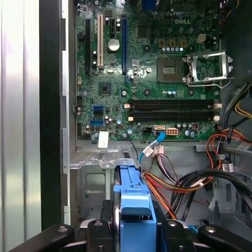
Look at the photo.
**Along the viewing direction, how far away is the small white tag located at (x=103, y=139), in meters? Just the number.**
0.291

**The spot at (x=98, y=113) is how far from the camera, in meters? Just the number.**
0.345

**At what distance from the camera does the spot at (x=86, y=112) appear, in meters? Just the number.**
0.350

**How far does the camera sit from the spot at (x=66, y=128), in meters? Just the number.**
0.201

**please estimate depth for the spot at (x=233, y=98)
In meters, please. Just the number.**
0.351

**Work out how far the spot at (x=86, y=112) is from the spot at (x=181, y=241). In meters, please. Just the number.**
0.282

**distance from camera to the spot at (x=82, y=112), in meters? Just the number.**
0.349

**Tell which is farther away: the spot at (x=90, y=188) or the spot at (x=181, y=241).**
spot at (x=90, y=188)

